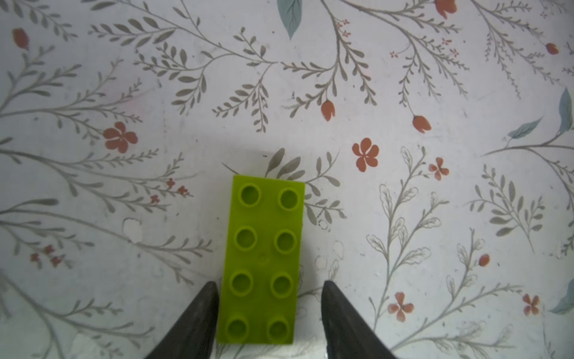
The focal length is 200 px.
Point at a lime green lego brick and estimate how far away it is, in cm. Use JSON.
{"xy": [264, 258], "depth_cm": 7.8}
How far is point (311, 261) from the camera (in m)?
0.099
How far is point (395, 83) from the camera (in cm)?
11.1
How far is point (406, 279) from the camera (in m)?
0.104
